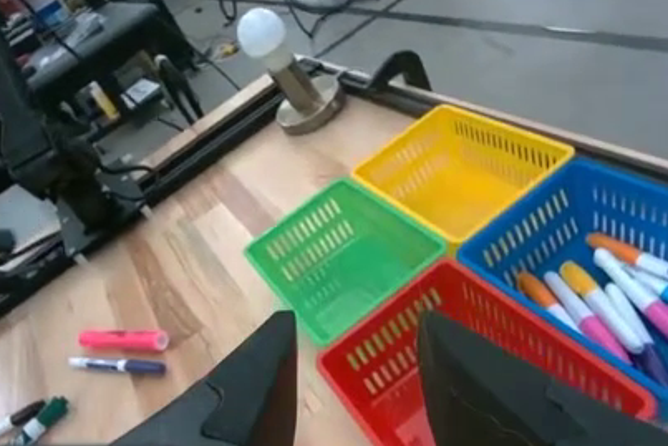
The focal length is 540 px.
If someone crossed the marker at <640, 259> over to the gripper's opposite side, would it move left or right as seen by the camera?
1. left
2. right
1. left
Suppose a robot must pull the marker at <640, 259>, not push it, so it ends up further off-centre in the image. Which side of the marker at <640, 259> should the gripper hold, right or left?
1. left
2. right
2. right
